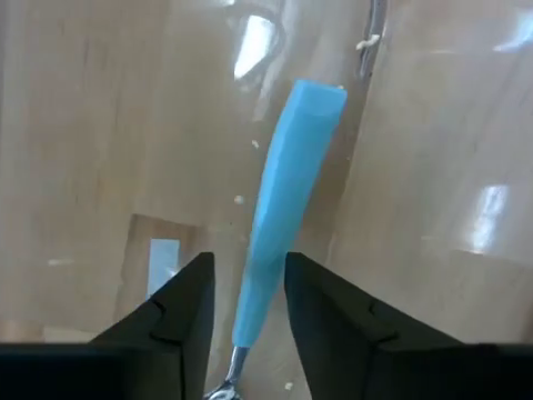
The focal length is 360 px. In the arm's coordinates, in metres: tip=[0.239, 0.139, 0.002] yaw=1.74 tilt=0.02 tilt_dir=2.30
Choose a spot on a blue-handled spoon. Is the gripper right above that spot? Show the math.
Blue-handled spoon: pixel (282, 200)
Spot straight below the gripper: (251, 260)
Offset right in the picture ≈ 0.008 m
Offset up in the picture ≈ 0.020 m
Picture right, in the arm's axes = (cos(yaw), sin(yaw)) = (cos(1.74), sin(1.74)) = (-0.168, 0.986)
Picture up, in the arm's axes = (-sin(yaw), cos(yaw)) = (-0.986, -0.168)
Move = offset right × picture right + offset up × picture up = 0.008 × (-0.168, 0.986) + 0.020 × (-0.986, -0.168) = (-0.021, 0.005) m
Goal = tip + move = (0.239, 0.139) + (-0.021, 0.005) = (0.218, 0.144) m
Distance to move = √((-0.021)² + 0.005²) = 0.022 m
Lined up (within 0.02 m)? 0.022 ≥ 0.02, so no
